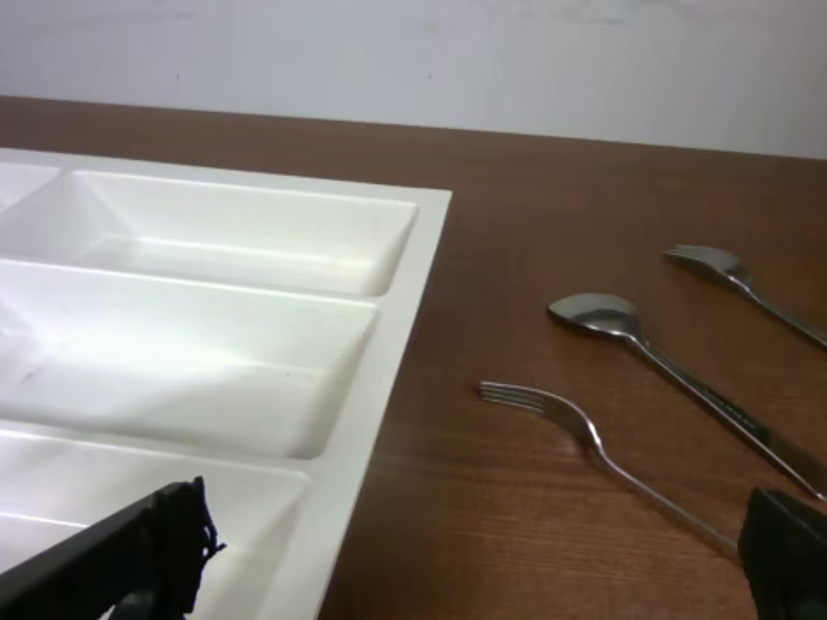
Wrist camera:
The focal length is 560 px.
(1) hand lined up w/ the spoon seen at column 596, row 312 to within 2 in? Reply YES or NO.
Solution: NO
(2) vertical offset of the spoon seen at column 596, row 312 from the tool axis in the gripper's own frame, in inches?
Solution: down: 3.1 in
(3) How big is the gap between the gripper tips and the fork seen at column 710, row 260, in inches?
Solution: approx. 14.2 in
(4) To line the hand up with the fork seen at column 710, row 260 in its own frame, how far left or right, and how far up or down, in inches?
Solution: right: 6.7 in, then down: 2.6 in
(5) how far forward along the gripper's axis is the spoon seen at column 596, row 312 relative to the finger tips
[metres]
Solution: approx. 0.251 m
